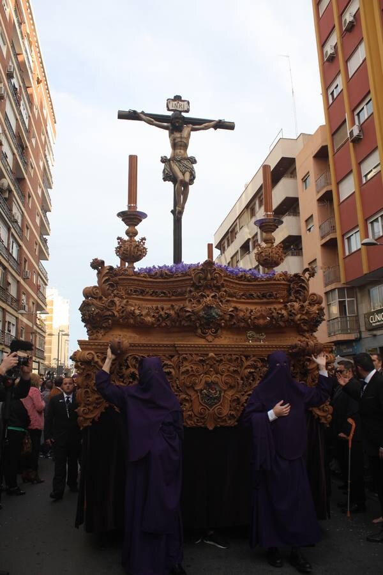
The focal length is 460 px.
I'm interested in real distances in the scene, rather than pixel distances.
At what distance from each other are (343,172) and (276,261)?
20137 mm

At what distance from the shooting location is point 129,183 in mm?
5414

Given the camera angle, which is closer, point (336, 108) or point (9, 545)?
point (9, 545)

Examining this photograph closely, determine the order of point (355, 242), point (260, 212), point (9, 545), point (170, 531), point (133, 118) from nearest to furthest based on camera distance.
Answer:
point (170, 531), point (9, 545), point (133, 118), point (355, 242), point (260, 212)

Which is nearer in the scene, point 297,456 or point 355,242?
point 297,456

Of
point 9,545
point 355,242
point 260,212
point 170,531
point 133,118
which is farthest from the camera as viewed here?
point 260,212

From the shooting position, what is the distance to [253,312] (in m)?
4.97

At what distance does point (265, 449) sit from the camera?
397 centimetres

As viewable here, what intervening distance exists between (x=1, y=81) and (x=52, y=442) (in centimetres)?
2502

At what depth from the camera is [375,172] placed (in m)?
21.1

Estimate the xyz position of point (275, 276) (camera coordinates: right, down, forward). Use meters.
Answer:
(0.97, -0.13, 5.27)

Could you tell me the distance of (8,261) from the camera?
29.6m

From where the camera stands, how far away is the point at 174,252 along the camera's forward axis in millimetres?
6355

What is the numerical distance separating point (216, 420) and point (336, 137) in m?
23.7

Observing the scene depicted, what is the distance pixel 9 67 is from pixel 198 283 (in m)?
29.0

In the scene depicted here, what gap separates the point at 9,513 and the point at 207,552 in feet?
9.07

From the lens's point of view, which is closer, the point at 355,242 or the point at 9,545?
the point at 9,545

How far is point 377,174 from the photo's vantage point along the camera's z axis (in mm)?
20844

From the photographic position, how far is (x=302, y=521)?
13.0 feet

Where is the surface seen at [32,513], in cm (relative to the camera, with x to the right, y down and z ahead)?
(-196, 279, 565)

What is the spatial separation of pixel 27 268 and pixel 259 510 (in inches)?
1409

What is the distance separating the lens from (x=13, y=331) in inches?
1225

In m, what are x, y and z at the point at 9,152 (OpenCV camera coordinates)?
(-11.73, -8.72, 29.59)
